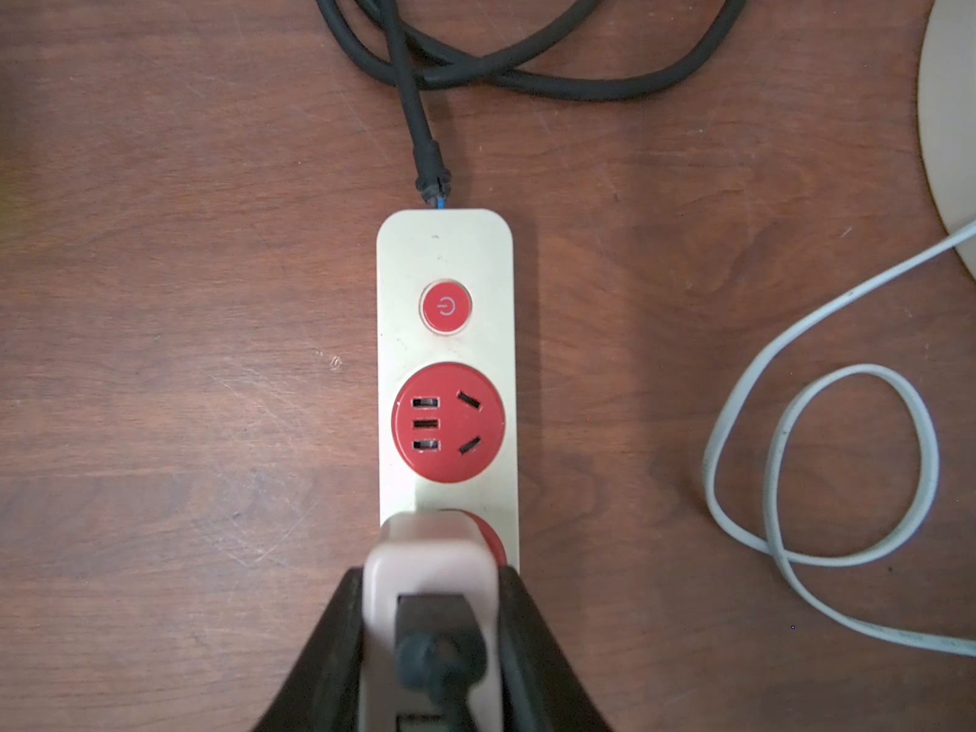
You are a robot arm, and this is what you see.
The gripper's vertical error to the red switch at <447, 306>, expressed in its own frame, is 4 cm up.
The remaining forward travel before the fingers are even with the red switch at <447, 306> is 7 cm.
